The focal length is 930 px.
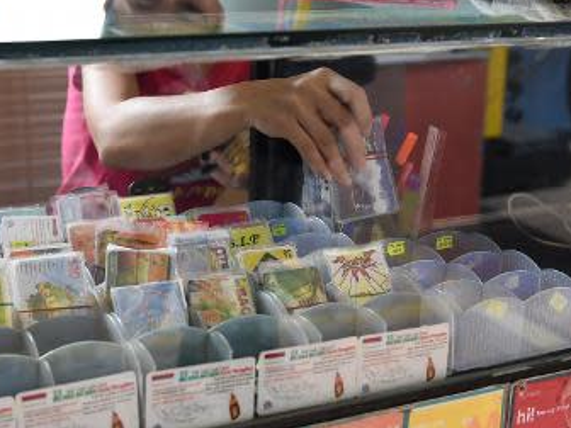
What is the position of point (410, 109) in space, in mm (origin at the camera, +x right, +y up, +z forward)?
(227, 191, 1706)

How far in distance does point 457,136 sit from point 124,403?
165 cm

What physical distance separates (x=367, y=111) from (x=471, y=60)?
141 centimetres

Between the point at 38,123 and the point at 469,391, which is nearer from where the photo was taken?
the point at 469,391

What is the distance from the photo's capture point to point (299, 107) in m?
1.06

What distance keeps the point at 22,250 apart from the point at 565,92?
9.89ft

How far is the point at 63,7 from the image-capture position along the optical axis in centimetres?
86

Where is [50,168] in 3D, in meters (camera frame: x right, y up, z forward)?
(-0.58, 0.11, 2.28)

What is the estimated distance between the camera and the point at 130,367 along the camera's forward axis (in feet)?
2.59

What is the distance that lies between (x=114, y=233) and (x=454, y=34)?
1.40 feet

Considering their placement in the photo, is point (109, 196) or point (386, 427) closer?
point (386, 427)

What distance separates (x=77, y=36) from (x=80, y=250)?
0.36 m

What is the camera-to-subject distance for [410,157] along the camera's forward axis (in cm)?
119

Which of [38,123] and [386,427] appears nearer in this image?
[386,427]

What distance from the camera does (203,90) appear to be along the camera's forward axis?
128 cm

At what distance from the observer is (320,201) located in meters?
1.16

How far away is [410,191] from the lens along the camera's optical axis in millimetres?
1176

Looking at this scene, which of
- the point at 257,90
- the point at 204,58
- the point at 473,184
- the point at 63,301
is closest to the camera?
the point at 204,58

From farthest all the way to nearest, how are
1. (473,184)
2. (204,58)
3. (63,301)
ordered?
(473,184) > (63,301) > (204,58)

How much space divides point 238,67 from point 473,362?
54cm

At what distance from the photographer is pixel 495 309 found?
96cm

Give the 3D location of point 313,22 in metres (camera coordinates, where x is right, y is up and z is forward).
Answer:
(0.02, 0.16, 0.80)

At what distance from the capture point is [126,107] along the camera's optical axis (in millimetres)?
1333
